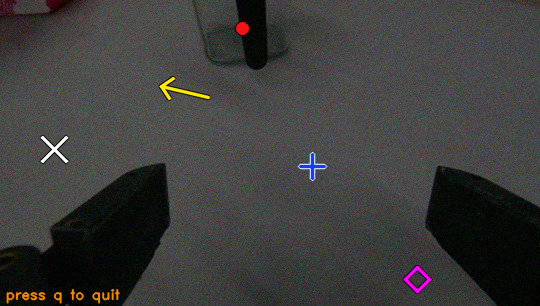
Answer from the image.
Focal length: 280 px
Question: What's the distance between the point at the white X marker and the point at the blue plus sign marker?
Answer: Approximately 166 millimeters.

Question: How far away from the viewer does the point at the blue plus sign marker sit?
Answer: Looks like 162 millimeters.

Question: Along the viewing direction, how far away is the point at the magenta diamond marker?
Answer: The point at the magenta diamond marker sits about 120 millimeters away.

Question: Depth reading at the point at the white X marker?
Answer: The camera is 178 millimeters from the point at the white X marker.

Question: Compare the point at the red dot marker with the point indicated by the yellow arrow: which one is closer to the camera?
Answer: Closer: the point at the red dot marker

